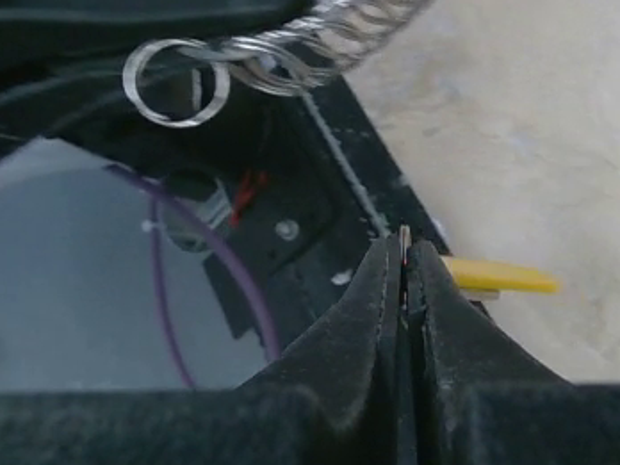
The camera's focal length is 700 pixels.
(1) Is pixel x=546, y=453 nearer the camera than pixel x=146, y=225, or is it the reverse? Answer in JSON.
Solution: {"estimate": "pixel x=546, y=453"}
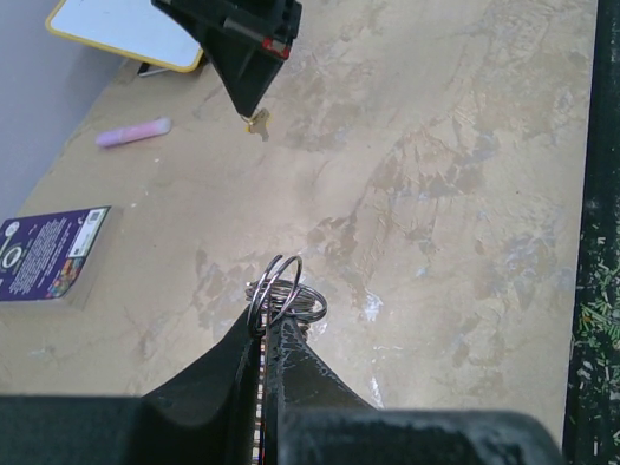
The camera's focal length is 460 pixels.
(2) Is pixel x=534, y=269 nearer the camera than pixel x=73, y=27, or is it the reverse? Answer in JSON.
Solution: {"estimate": "pixel x=534, y=269"}
